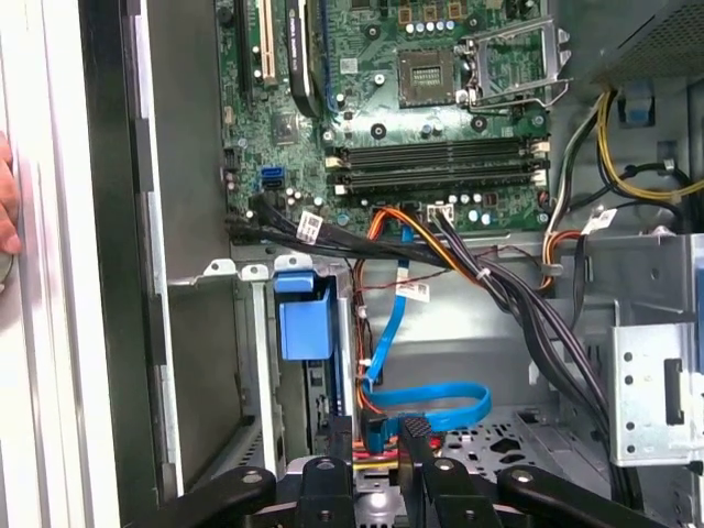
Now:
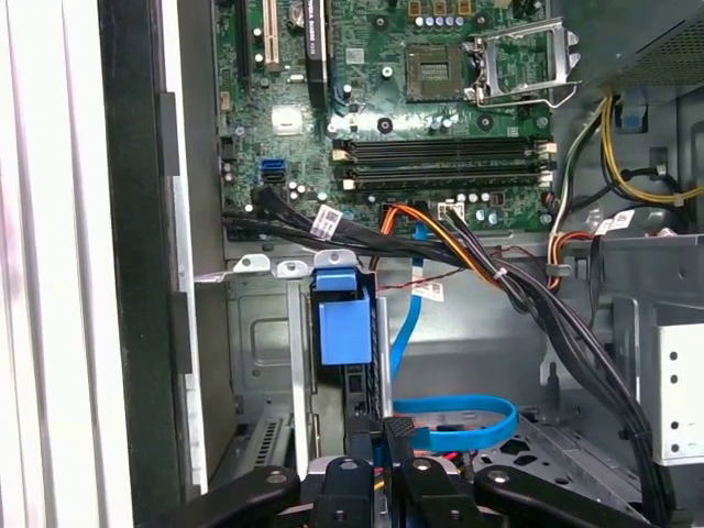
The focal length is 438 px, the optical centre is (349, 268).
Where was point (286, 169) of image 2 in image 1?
[285, 177]
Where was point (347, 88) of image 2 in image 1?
[339, 97]
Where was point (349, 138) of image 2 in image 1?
[343, 144]
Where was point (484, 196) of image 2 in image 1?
[476, 197]
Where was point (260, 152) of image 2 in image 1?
[261, 161]
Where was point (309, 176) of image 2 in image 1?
[307, 182]
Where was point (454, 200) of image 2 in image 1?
[444, 202]
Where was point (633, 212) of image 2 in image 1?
[615, 211]
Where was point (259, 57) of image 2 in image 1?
[257, 73]
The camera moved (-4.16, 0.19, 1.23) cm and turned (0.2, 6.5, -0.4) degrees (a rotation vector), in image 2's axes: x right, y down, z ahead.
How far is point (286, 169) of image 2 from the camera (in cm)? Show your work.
Same point in image 1: (285, 177)
Lens distortion: small
Without the rotation = (285, 177) rotated by (-0.2, -6.5, 0.4) degrees = (234, 176)
Disparity in x = 234 − 286 = -52 px
Pixels from centre = 234 − 349 = -115 px
Depth = (focal length × move right − pixels from centre × move ahead) ÷ disparity = (438 × (-4.16) − (-115) × 1.23) ÷ (-52) = (-1822.08 − (-141.45)) ÷ (-52) = -1680.63 ÷ (-52) = 32.3 cm
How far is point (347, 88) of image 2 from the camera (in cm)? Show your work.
Same point in image 1: (339, 97)
Lens distortion: small
Without the rotation = (339, 97) rotated by (-0.2, -6.5, 0.4) degrees = (290, 97)
Disparity in x = 290 − 347 = -57 px
Pixels from centre = 290 − 349 = -59 px
Depth = (focal length × move right − pixels from centre × move ahead) ÷ disparity = (438 × (-4.16) − (-59) × 1.23) ÷ (-57) = (-1822.08 − (-72.57)) ÷ (-57) = -1749.51 ÷ (-57) = 30.7 cm
